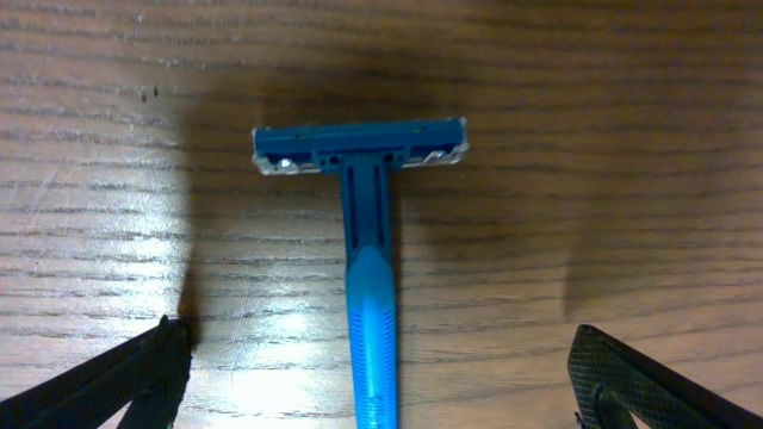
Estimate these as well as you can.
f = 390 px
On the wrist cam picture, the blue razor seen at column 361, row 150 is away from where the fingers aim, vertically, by 50 mm up.
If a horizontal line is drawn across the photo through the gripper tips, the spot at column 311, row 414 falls below it.
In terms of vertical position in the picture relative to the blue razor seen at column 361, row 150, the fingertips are further down.
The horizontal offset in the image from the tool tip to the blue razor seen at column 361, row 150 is 3 mm left.
